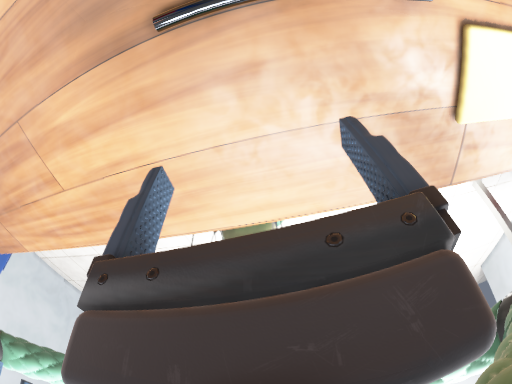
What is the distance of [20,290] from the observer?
176.2cm

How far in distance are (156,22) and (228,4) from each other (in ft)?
0.200

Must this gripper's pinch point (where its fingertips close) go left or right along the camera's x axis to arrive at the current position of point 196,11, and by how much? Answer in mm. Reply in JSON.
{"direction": "left", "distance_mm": 44}

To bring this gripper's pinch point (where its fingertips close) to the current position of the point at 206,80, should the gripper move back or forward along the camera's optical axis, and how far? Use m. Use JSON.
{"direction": "forward", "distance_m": 0.066}

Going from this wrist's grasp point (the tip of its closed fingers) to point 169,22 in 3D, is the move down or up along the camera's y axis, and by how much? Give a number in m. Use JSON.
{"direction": "up", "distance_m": 0.116}

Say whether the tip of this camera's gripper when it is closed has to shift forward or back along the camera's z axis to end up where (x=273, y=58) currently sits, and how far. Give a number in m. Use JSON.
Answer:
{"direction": "forward", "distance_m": 0.053}

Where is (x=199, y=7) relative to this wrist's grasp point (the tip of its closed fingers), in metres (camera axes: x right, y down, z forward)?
(-0.041, -0.123, 0.008)

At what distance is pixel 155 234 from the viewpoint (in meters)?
0.125

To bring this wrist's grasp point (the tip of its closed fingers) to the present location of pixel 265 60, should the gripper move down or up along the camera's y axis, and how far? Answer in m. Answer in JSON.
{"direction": "up", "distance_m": 0.095}

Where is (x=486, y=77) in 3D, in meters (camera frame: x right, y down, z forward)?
(0.255, -0.127, 0.177)

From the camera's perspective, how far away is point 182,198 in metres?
0.319

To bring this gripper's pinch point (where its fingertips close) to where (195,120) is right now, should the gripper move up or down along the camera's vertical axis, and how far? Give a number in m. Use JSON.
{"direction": "up", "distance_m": 0.050}

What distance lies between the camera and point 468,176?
0.945 feet

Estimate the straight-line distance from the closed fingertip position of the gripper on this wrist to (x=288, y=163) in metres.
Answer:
0.137

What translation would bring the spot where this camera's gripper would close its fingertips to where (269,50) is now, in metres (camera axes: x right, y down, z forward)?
(0.015, -0.102, 0.048)

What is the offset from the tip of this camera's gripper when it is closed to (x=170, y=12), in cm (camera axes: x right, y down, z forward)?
(-6.6, -12.3, 1.0)

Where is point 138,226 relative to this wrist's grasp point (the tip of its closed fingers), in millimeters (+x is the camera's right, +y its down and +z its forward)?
(-53, 39, -39)

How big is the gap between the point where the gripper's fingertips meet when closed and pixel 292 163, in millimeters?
138
